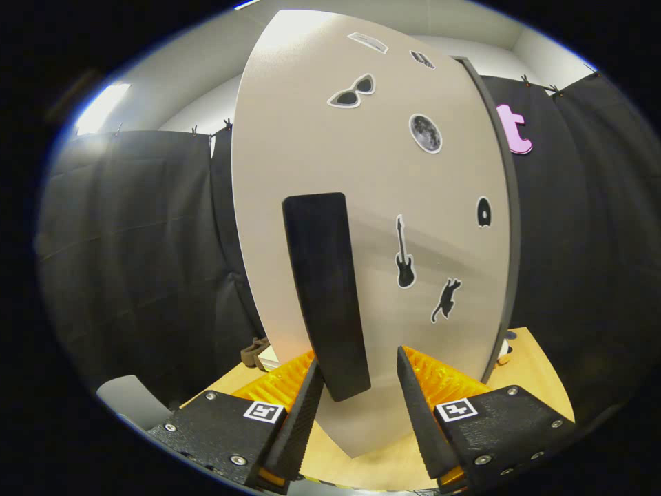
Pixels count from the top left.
Which of the two, the spot at pixel (x=286, y=398) or the spot at pixel (x=200, y=207), is further from the camera?
spot at pixel (x=200, y=207)

Report the point-to-point distance between the spot at pixel (x=218, y=114) and the spot at pixel (x=195, y=357). I need it in centimetres. Leave out the unit.
165.6

camera-to-spot at pixel (x=218, y=114) minus camera-to-spot at pixel (x=529, y=259) (centimetres)? Leave out the unit.
44.7

what depth is the spot at pixel (x=195, y=357) at
I need it in centimetres. Leave out the unit.
90.8

